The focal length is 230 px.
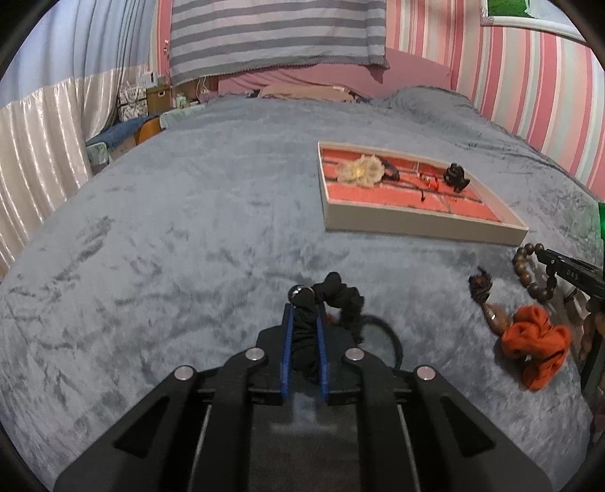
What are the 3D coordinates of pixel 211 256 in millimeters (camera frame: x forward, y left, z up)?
(211, 88, -8)

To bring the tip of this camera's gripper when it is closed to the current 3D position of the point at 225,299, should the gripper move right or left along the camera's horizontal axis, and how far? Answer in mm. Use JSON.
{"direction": "left", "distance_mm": 62}

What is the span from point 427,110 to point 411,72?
2.481 feet

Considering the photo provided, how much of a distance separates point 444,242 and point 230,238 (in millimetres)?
244

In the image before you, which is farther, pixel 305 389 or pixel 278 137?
pixel 278 137

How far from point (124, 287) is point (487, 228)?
1.374 feet

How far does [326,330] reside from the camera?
0.093 meters

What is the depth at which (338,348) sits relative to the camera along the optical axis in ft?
0.268

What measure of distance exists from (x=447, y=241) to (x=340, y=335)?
0.230m

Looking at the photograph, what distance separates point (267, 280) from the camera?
0.193 meters

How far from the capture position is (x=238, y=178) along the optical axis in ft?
1.123

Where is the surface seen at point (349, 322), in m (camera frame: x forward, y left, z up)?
(0.134, -0.028, -0.045)

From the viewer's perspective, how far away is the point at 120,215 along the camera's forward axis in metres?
0.257

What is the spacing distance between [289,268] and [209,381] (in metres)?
0.143

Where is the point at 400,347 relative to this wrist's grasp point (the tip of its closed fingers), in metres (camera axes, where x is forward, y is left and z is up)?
(0.017, -0.071, -0.037)

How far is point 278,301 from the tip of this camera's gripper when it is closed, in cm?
5.1

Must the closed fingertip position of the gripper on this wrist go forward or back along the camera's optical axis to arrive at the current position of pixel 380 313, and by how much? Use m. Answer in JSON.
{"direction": "forward", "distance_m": 0.041}

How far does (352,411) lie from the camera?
0.116 metres

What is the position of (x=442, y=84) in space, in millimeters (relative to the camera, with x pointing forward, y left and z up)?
(1390, -1219, 1440)

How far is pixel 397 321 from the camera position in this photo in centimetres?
16.5

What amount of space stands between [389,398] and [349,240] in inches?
7.59

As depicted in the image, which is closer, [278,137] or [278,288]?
[278,288]

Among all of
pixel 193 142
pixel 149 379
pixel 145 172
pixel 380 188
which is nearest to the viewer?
pixel 149 379

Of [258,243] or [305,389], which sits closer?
[305,389]

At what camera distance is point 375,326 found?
16.2cm

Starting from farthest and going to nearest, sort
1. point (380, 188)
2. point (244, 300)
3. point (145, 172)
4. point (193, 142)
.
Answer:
point (193, 142)
point (145, 172)
point (380, 188)
point (244, 300)

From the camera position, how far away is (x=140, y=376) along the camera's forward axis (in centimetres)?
11.5
